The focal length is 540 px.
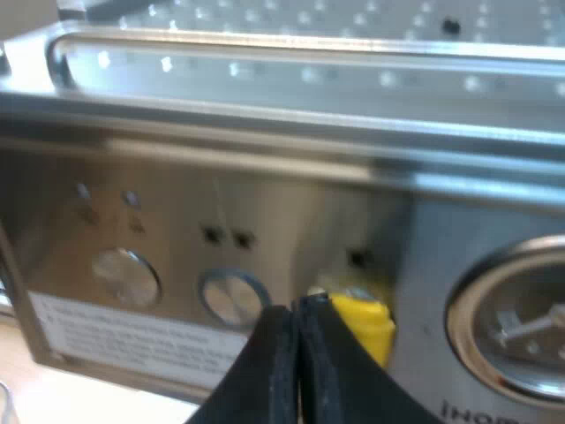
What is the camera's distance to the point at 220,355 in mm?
152

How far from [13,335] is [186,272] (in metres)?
0.446

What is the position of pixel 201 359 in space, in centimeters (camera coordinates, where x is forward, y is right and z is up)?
(15.5, -2.5, -3.9)

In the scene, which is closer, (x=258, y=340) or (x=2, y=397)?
(x=258, y=340)

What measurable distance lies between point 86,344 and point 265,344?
0.329 feet

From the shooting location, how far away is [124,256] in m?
0.138

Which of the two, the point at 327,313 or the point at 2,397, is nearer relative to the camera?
the point at 327,313

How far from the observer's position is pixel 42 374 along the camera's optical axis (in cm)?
46.7

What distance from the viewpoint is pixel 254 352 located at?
8.5 cm

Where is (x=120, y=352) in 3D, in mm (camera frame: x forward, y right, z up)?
(164, -51, -39)

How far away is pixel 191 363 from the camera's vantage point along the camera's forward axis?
0.158 meters

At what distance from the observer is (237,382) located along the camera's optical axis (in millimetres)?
77

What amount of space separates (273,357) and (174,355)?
0.082 meters

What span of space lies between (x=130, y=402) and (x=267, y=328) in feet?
1.278

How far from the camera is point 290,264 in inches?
4.81

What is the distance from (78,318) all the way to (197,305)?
4.1 cm

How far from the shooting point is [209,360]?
0.155m

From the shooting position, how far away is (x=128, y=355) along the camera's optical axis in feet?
0.538

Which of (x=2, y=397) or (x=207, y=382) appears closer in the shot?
(x=207, y=382)

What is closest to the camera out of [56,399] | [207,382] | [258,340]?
[258,340]

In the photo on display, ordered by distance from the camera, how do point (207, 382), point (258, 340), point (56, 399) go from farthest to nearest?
1. point (56, 399)
2. point (207, 382)
3. point (258, 340)

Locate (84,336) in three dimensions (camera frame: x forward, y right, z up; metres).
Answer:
(0.165, -0.062, -0.035)

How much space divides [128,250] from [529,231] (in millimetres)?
93
